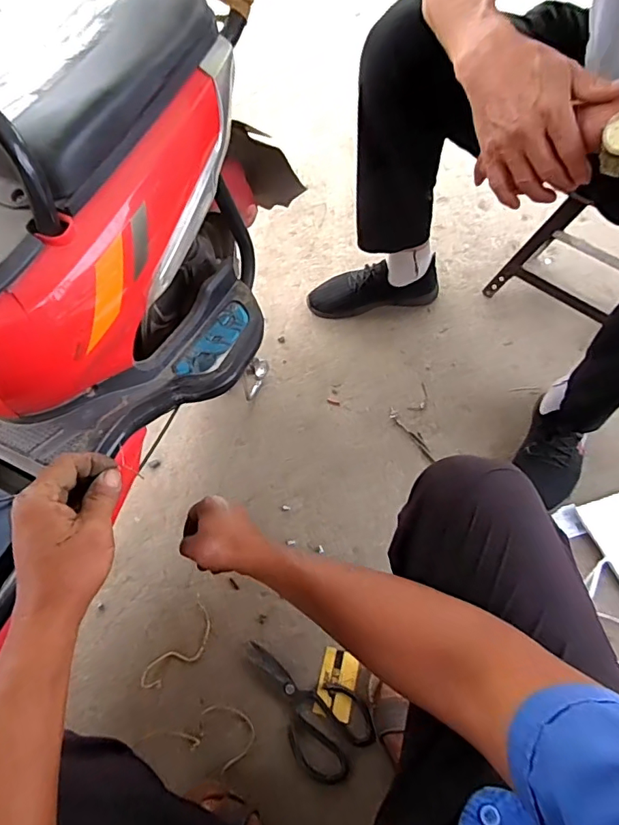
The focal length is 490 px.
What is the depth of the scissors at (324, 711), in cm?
67.7
